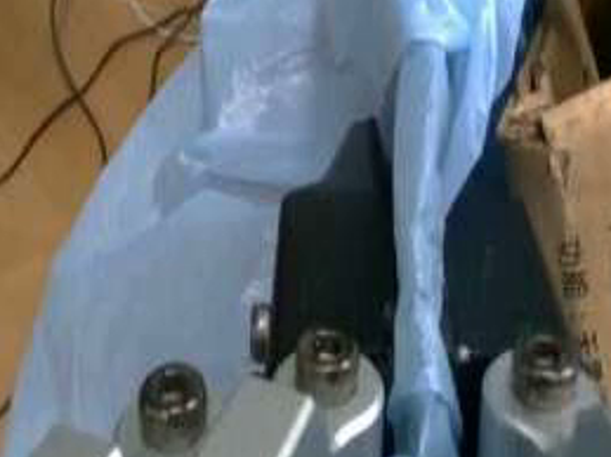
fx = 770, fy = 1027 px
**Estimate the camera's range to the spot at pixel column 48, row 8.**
Roughly 126.6 cm

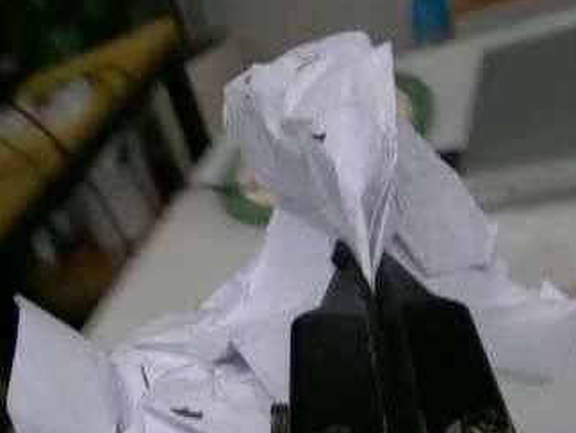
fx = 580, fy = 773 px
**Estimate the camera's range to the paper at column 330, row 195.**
Roughly 13.9 cm

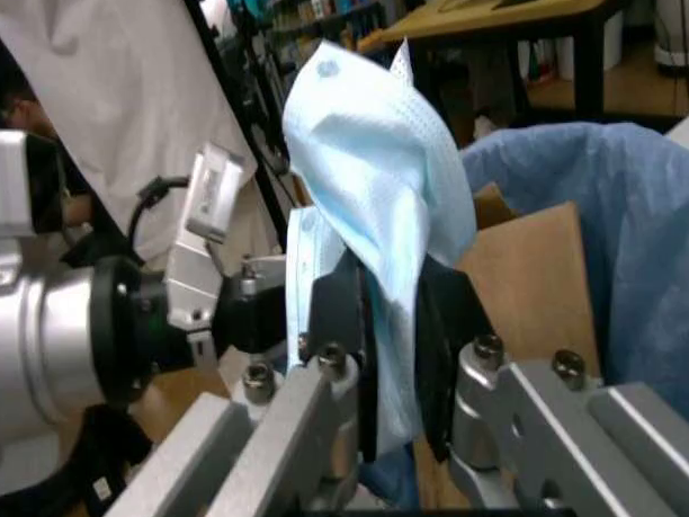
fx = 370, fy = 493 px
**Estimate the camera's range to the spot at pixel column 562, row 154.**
Roughly 20.5 cm

